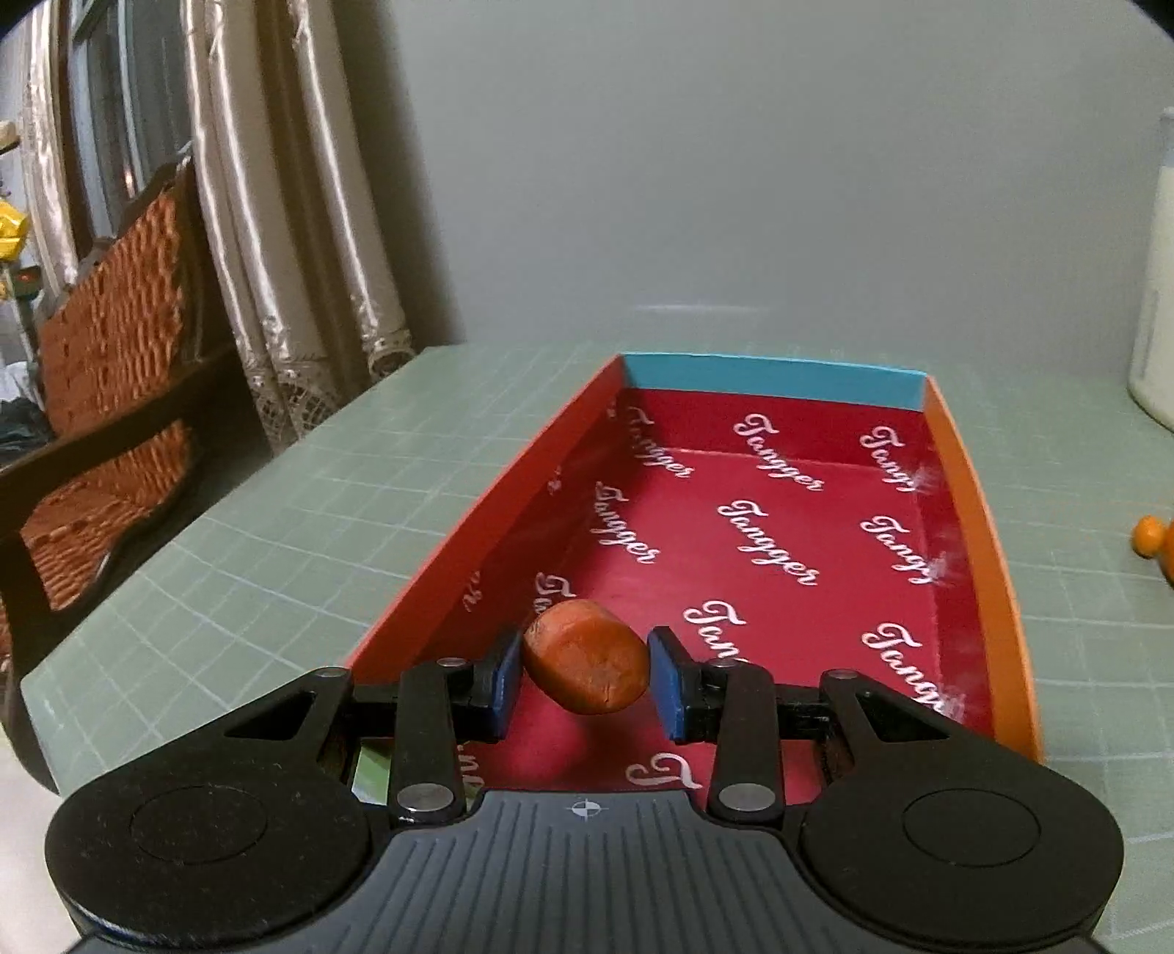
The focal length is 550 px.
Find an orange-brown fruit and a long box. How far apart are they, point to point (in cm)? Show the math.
Orange-brown fruit: pixel (588, 656), depth ≈ 13.6 cm
Long box: pixel (498, 485), depth ≈ 19.8 cm
Offset in the image plane ≈ 5.6 cm
Depth offset = 19.8 - 13.6 = 6.2 cm
Distance = √(offset in the image plane² + depth offset²) = √(5.6² + 6.2²) = 8.4 cm
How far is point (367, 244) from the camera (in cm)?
54.3
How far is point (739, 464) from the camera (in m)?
0.292
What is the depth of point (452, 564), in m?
0.174
